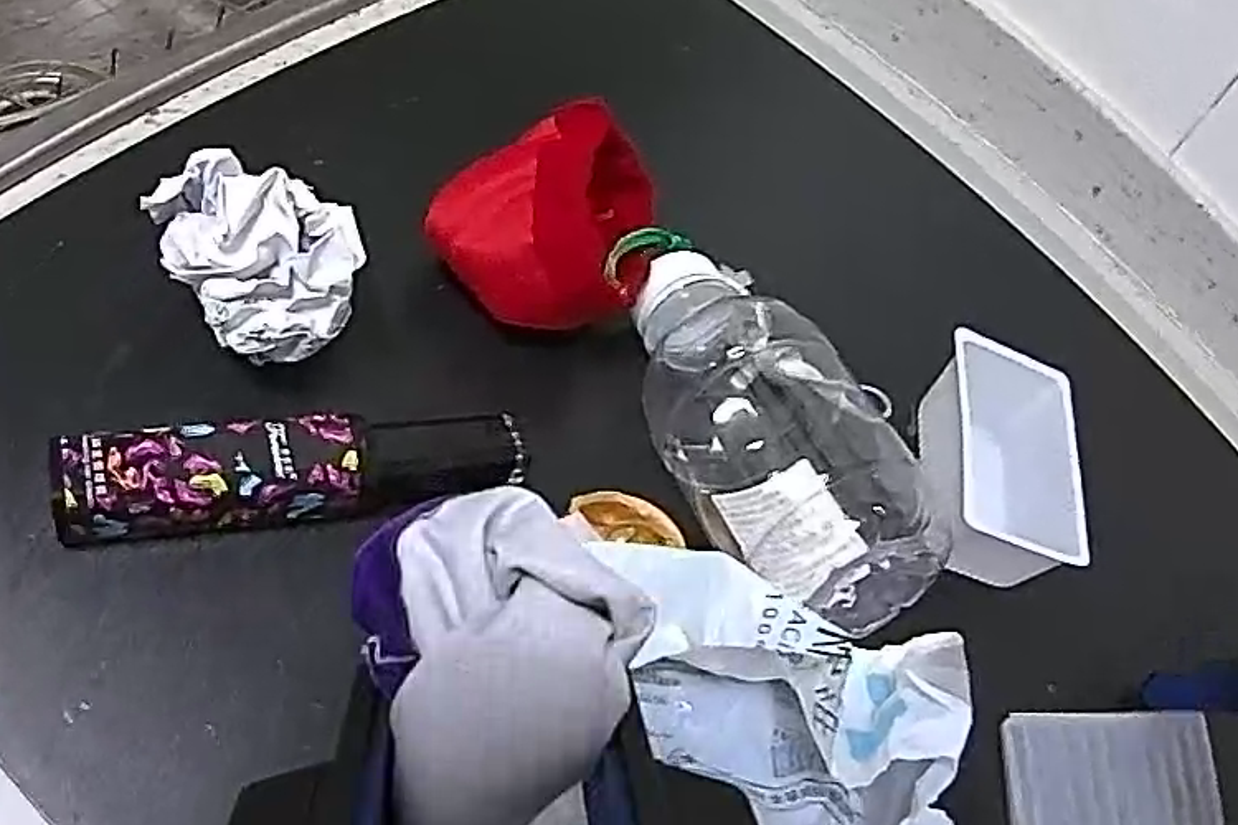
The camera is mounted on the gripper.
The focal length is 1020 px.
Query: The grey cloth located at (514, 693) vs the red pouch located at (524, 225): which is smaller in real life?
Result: grey cloth
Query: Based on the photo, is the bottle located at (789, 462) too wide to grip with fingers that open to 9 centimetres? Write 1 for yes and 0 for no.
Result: 0
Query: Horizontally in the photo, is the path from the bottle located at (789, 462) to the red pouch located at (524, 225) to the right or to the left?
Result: left
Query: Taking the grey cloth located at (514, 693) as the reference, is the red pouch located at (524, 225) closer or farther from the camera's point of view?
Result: farther
